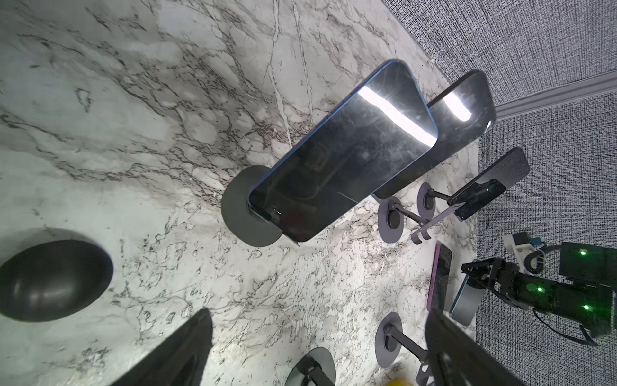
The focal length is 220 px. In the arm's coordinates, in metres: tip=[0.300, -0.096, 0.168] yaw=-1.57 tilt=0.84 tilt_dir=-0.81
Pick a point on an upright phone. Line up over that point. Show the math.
Upright phone: at (344, 150)
Going straight down, the gripper lands at: (218, 260)
Error right in the picture ≈ 0.049 m
Error up in the picture ≈ 0.085 m
Picture right, in the arm's axes = (cos(yaw), sin(yaw)) = (cos(-1.57), sin(-1.57)) = (0.001, -1.000)
Picture up, in the arm's axes = (-sin(yaw), cos(yaw)) = (1.000, 0.001)
Move = error right * picture right + error up * picture up = 0.049 * (0.001, -1.000) + 0.085 * (1.000, 0.001) = (0.085, -0.049) m
Goal = tip + move = (0.300, -0.096) + (0.085, -0.049) = (0.385, -0.145) m
Distance to move = sqrt(0.085^2 + (-0.049)^2) = 0.098 m
Lined up already (within 0.02 m)? 0.098 >= 0.02, so no
